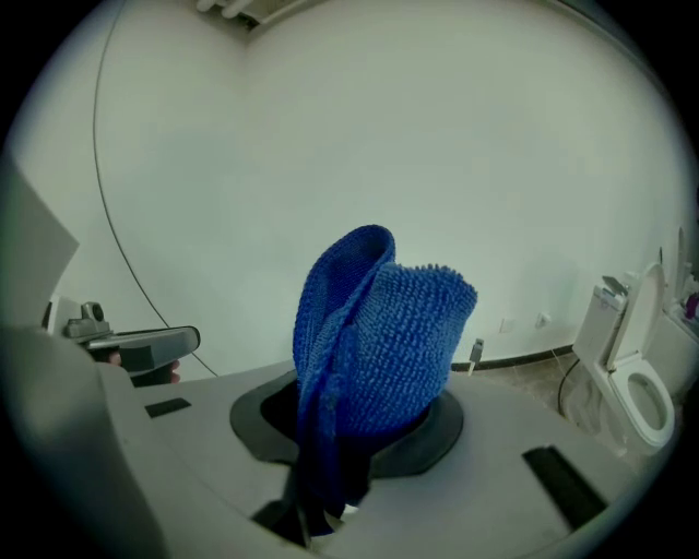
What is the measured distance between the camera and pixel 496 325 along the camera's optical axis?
27.49 inches

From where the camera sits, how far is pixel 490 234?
0.569 meters

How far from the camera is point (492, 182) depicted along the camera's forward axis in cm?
49.3

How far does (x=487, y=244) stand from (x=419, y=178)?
0.404 meters

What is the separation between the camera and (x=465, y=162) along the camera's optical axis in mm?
499

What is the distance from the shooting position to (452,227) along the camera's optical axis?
0.610 metres

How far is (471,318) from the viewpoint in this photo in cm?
72.4

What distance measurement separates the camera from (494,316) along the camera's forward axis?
0.686 m

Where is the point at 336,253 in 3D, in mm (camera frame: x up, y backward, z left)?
(11, -79, 6)

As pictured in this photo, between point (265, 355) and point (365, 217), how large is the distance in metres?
0.903

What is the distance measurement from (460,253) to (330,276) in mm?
750

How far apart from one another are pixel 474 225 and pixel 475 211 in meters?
0.059

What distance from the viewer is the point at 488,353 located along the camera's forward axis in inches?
29.96

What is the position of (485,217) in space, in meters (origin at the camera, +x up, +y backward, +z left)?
(0.243, -0.553, -0.563)

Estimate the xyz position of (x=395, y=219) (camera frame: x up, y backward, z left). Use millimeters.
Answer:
(236, -660, -193)

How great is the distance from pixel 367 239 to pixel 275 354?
3.342ft

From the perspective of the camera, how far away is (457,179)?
53.6 centimetres
